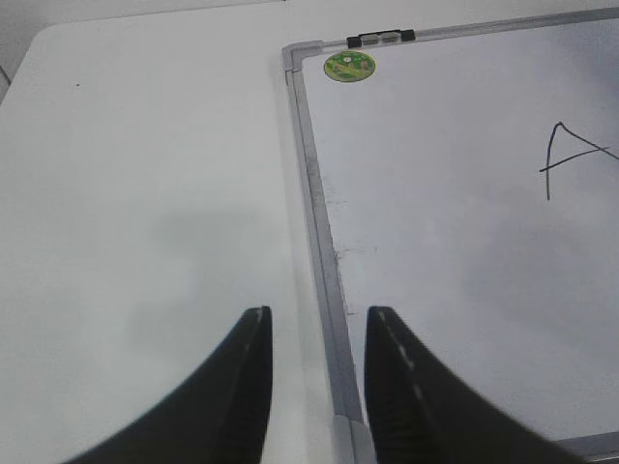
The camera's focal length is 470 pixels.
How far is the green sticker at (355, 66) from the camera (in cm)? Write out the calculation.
Actual size ≈ 5.5 cm
Edge pixels: (324, 66), (375, 66)
Size in pixels = 375 − 324 = 51 px
Distance = focal length × actual size ÷ size in pixels = 470 × 5.5 ÷ 51 = 50.7 cm
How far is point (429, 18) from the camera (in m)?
0.566
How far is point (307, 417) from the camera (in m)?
0.293
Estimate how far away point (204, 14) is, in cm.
60.0
